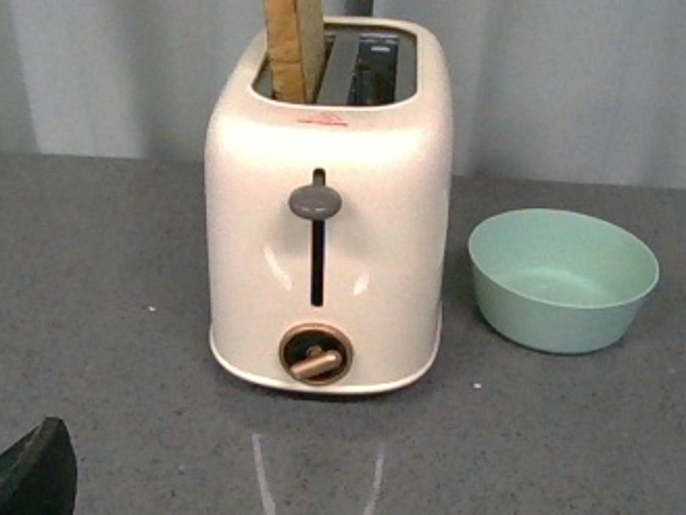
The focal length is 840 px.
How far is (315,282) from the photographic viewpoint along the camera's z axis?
41.0 centimetres

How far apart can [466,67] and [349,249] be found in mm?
341

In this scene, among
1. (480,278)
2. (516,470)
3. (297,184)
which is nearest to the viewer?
(297,184)

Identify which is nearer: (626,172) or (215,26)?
(215,26)

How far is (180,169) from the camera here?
29.25 inches

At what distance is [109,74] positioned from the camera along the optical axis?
69.9cm

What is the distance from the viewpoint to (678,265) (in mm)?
625

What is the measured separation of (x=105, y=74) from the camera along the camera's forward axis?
2.293 ft

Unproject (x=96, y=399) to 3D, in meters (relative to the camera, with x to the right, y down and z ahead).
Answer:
(-0.138, 0.080, 0.462)

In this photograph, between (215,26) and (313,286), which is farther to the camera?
(215,26)

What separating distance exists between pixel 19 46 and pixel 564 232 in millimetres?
468

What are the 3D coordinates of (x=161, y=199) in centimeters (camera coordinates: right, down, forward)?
(-15.1, -4.8, 69.0)

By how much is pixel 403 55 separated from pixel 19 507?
1.438 ft

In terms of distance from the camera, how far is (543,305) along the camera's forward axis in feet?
1.596

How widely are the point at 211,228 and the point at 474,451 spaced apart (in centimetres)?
18.1

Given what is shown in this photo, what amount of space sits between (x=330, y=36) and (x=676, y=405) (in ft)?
1.015

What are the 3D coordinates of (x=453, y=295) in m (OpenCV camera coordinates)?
(0.075, 0.026, 0.572)

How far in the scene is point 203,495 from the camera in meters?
0.405

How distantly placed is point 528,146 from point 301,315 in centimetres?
37.4

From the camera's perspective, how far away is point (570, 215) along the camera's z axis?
578 mm

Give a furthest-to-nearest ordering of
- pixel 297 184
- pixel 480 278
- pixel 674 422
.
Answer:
1. pixel 480 278
2. pixel 674 422
3. pixel 297 184

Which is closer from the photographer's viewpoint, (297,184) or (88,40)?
(297,184)

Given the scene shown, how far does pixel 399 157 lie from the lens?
389 millimetres
